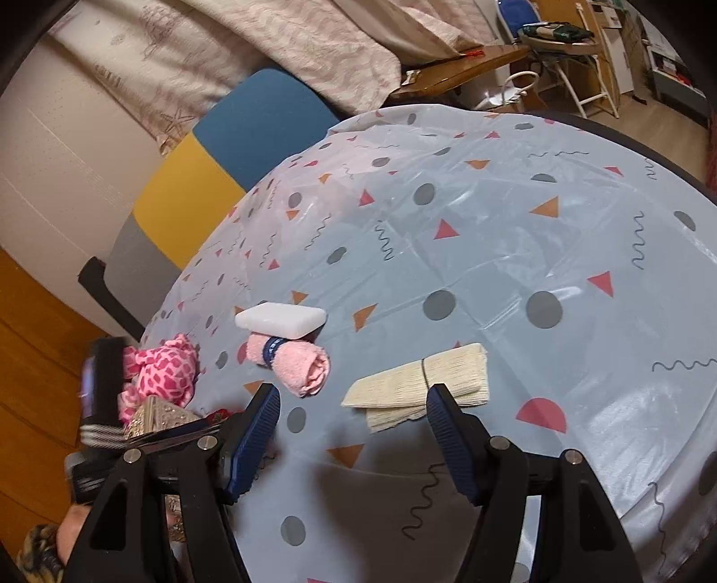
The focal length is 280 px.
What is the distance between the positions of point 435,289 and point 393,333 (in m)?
0.06

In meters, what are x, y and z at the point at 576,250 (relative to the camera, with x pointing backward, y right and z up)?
(-0.172, 0.190, 0.053)

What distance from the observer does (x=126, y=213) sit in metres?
0.86

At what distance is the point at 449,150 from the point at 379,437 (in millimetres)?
382

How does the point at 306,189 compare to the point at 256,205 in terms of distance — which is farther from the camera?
the point at 256,205

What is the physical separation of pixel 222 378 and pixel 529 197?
453 mm

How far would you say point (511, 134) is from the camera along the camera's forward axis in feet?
0.91

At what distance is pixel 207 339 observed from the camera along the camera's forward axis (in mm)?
475

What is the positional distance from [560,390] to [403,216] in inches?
9.68

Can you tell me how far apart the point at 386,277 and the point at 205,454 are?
247 mm

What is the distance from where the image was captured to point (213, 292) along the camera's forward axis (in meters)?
0.58

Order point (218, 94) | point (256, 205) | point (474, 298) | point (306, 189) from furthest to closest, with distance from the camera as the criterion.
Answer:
point (218, 94)
point (256, 205)
point (306, 189)
point (474, 298)

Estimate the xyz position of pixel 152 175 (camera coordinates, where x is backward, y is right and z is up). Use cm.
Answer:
(-81.2, -83.2, 57.4)

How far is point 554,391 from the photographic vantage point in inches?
5.57

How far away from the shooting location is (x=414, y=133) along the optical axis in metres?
0.42

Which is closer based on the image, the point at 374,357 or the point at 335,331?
the point at 374,357

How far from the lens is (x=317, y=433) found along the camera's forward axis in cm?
23.7

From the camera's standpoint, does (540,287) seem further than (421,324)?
No

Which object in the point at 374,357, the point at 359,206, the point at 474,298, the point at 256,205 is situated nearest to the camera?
the point at 474,298

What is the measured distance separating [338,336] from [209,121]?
2.806 feet

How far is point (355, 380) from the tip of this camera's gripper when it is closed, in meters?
0.12

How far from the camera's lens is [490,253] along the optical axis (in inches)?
8.86

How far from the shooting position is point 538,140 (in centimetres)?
24.6

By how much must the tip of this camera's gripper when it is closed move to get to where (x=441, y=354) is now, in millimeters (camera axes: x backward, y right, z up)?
(-55, 61, 7)

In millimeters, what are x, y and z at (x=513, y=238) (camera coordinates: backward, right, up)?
(-216, 149, 69)

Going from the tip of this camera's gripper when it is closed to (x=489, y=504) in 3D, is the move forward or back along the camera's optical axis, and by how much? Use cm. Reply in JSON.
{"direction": "back", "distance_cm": 8.1}

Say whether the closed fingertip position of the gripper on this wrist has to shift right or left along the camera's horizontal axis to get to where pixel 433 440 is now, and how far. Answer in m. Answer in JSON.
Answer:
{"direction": "right", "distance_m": 0.057}
